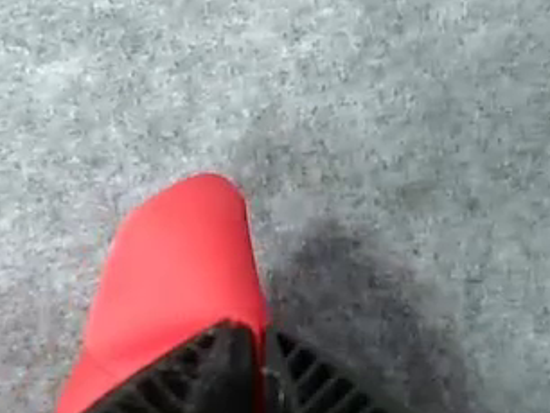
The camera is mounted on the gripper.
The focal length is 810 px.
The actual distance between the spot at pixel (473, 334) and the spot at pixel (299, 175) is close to 5 centimetres.
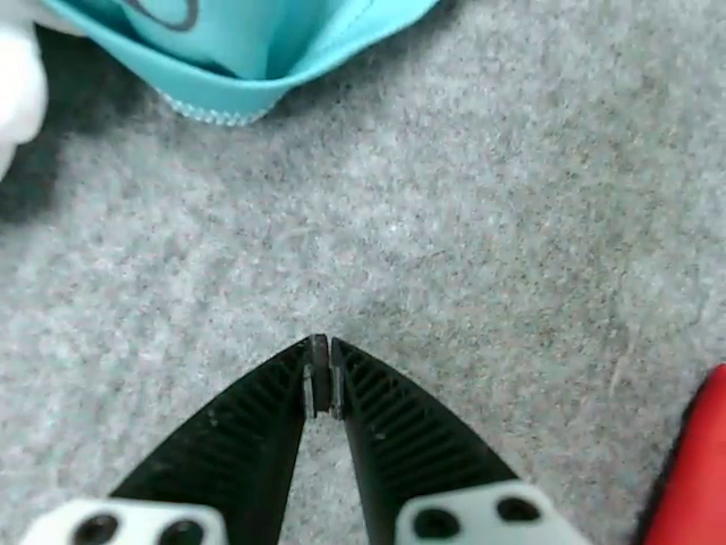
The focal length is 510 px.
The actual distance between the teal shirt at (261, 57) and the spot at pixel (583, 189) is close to 9 centimetres.
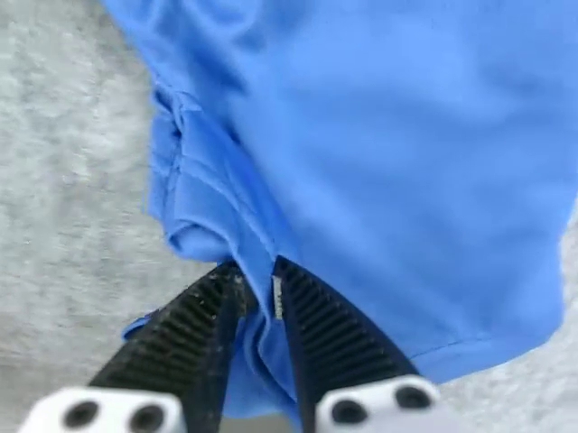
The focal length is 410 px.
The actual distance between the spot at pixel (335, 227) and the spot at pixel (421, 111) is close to 5 centimetres.
